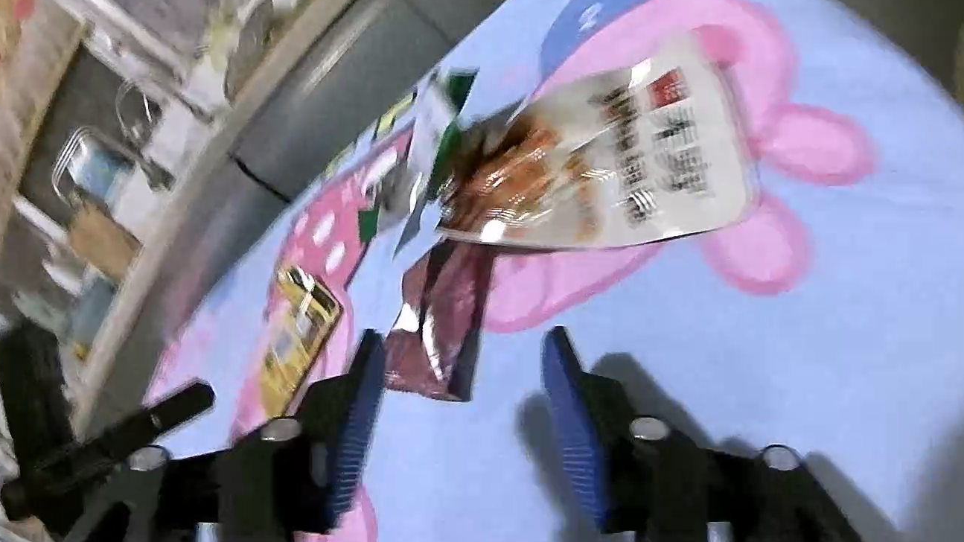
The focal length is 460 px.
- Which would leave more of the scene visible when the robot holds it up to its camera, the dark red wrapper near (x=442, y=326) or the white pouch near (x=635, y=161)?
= the dark red wrapper
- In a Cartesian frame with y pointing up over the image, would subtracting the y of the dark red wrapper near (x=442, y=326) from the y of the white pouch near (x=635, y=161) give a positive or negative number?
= positive
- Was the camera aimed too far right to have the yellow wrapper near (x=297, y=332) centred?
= yes
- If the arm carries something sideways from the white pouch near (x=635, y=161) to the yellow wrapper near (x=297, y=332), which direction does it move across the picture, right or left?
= left
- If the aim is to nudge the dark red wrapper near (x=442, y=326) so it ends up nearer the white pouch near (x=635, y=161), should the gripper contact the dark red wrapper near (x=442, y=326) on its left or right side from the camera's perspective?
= left
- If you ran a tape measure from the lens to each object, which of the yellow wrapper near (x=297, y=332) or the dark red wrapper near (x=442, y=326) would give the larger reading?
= the yellow wrapper
